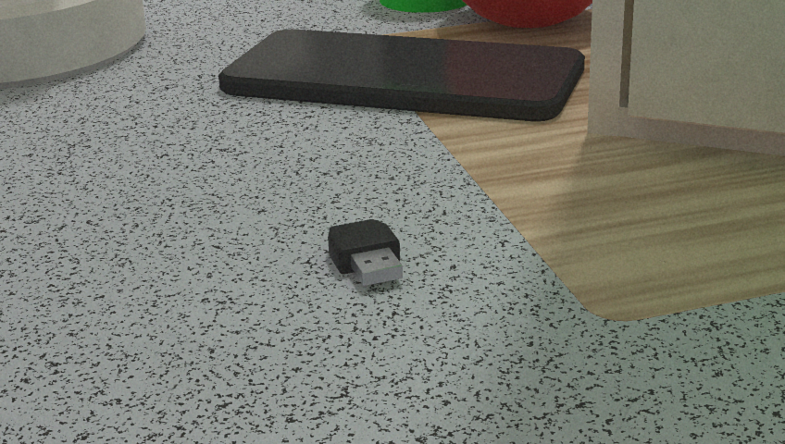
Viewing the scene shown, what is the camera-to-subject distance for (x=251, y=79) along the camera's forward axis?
18.92 inches

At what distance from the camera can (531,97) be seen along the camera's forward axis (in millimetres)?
450

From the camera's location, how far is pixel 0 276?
1.166ft

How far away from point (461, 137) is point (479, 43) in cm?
8.6

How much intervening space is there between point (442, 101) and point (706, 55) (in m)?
0.105

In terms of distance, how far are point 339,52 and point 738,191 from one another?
19.0cm

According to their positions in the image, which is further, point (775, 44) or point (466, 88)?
point (466, 88)

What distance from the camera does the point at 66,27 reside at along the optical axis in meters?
0.503

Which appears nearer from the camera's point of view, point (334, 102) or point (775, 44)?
point (775, 44)

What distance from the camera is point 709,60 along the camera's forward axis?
1.302ft

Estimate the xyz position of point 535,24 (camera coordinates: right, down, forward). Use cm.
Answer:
(6.5, -9.0, 53.8)

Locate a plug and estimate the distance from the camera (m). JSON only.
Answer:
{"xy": [366, 251], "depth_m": 0.347}

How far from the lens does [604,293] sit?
1.092 feet

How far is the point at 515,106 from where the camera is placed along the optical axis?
1.469 ft

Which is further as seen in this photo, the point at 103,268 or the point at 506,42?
the point at 506,42

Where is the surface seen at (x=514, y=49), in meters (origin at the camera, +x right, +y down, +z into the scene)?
(0.051, -0.073, 0.501)

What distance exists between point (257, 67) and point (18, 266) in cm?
16.4

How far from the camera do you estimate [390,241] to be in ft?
1.143
